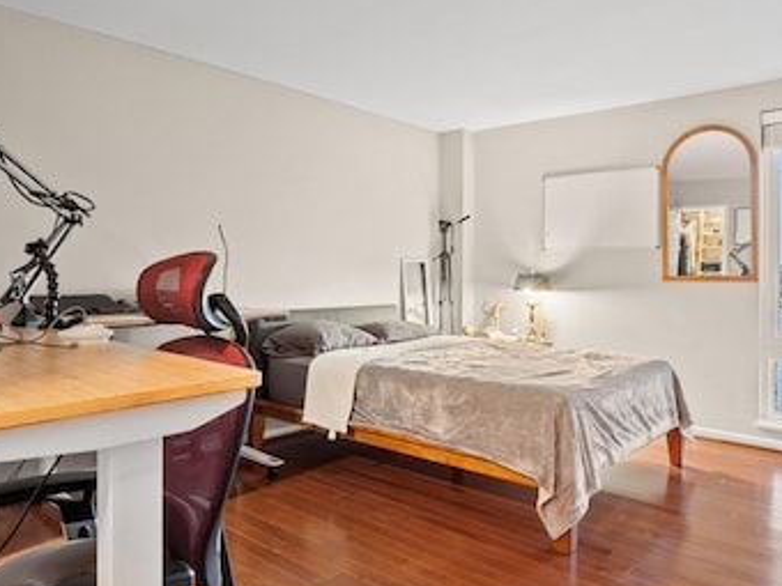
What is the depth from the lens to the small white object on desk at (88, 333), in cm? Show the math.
Edges: (57, 333), (113, 333)
Physical size across the view ≈ 14.3 cm
Apparent size = 113 - 57 = 56 px
Focal length ≈ 630 px
Depth = focal length × physical size / apparent size = 630 × 14.3 / 56 = 160.9 cm
